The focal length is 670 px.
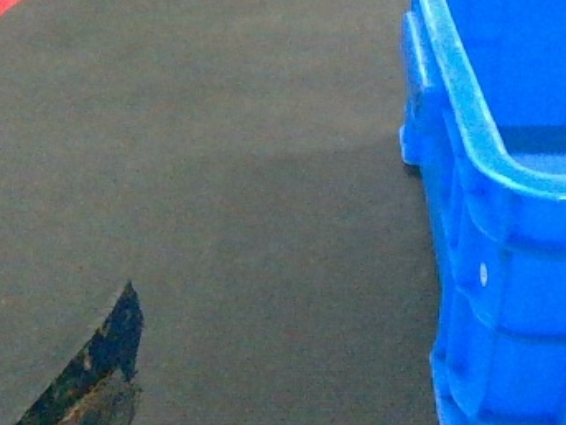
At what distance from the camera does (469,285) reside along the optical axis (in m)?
0.270

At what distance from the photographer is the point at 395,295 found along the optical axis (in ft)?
1.339

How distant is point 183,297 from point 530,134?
12.20 inches

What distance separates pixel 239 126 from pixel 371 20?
11.92 inches

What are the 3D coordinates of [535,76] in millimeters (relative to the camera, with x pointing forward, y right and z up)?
(514, 205, 110)

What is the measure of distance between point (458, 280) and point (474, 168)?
0.067 meters

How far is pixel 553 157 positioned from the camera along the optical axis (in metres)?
0.507

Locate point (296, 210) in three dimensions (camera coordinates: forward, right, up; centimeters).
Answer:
(48.6, 1.1, 0.2)

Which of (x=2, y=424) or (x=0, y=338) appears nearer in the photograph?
(x=2, y=424)

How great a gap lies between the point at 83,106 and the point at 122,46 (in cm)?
14.6

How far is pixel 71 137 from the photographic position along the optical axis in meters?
0.595

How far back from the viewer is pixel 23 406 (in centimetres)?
8.1

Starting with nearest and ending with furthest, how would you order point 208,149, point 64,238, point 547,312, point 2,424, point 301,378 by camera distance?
point 2,424 → point 547,312 → point 301,378 → point 64,238 → point 208,149

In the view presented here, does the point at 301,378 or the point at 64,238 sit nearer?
the point at 301,378

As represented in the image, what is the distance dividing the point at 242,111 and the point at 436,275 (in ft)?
0.914

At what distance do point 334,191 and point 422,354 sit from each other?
6.53 inches

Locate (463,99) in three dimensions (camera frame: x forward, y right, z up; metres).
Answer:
(0.262, 0.073, 0.046)

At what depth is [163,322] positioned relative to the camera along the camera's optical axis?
1.330ft

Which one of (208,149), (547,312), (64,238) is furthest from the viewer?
(208,149)

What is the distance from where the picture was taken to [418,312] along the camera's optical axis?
39.5 cm

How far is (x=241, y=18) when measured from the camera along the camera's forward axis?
0.827 m

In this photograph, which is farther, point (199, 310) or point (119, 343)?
point (199, 310)

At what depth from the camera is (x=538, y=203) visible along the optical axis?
216 millimetres
